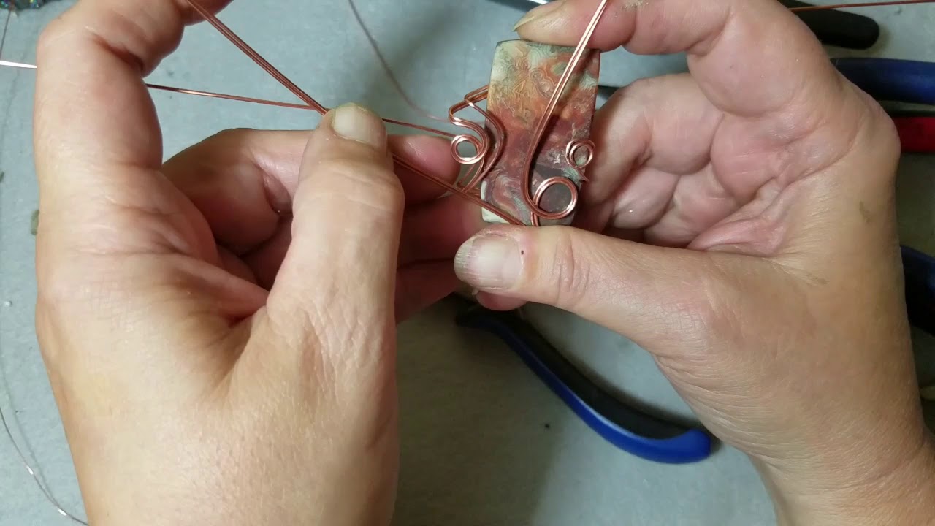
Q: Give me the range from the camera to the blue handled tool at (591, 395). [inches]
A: Approximately 9.0 inches.
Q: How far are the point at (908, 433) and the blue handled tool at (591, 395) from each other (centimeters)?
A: Best guess: 7.8 centimeters.
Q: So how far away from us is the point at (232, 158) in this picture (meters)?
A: Approximately 0.198 meters.
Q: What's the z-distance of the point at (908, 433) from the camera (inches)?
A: The camera is 7.5 inches from the point at (908, 433).
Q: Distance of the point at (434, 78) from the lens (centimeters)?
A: The point at (434, 78) sits about 26.3 centimeters away.
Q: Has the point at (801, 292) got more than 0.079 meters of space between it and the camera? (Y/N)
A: Y
